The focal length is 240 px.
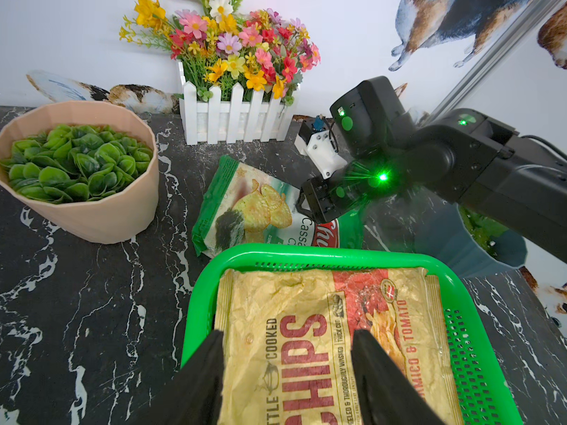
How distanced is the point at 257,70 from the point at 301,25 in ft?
0.371

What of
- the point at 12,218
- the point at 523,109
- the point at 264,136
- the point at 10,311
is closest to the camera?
the point at 10,311

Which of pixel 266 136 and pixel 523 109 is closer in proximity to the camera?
pixel 266 136

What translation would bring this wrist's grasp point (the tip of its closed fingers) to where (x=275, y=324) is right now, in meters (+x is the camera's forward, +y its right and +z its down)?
(0.174, -0.013, 0.069)

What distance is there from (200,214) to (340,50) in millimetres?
406

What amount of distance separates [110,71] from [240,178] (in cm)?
28.1

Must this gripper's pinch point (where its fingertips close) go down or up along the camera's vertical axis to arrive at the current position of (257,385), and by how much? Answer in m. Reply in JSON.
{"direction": "down", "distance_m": 0.117}

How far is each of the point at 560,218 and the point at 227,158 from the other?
0.415 meters

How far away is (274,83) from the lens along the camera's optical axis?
0.363 meters

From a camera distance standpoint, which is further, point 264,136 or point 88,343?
point 264,136

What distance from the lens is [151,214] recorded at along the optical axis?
13.26 inches

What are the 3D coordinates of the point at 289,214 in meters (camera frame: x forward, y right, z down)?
(0.406, 0.011, 0.002)

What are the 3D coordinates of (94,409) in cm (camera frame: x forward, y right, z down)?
(25.5, -19.4, 19.0)

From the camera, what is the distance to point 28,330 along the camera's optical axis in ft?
0.890

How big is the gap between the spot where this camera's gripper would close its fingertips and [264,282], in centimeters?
18.2

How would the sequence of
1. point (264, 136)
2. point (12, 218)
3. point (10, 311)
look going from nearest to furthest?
point (10, 311) → point (12, 218) → point (264, 136)

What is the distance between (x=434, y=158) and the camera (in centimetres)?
21.8

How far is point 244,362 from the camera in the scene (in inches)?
9.95

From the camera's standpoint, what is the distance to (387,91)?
252 mm

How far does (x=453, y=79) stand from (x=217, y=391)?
0.804 m

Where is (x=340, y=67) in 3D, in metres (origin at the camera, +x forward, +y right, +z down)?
(0.502, 0.124, -0.292)

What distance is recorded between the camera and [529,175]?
177 mm

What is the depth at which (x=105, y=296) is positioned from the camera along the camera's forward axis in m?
0.304

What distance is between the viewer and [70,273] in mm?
306

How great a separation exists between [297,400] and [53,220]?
302 millimetres

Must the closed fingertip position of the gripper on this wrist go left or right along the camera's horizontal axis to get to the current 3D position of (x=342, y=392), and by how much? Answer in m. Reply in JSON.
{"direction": "right", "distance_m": 0.058}

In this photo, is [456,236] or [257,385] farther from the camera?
[456,236]
